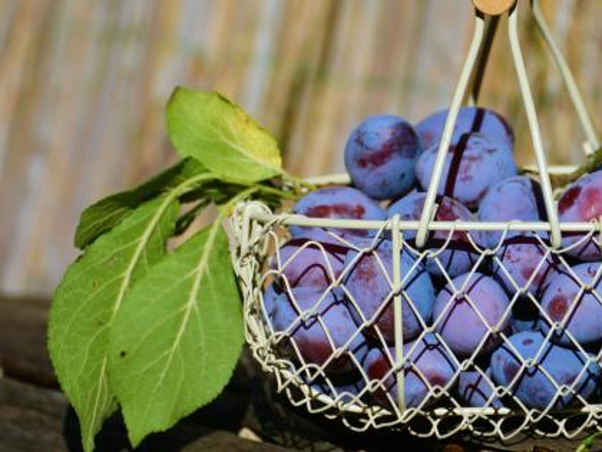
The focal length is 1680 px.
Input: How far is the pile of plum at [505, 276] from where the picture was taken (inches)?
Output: Approximately 25.3 inches.
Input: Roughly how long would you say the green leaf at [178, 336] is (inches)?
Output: Approximately 3.9 inches.
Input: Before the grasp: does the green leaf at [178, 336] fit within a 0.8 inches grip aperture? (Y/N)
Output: N.
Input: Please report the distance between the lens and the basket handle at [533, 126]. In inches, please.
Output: Approximately 25.2 inches.
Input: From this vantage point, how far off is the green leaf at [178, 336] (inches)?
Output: Approximately 27.0 inches.
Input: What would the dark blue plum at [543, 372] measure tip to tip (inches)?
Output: Approximately 1.7 inches.
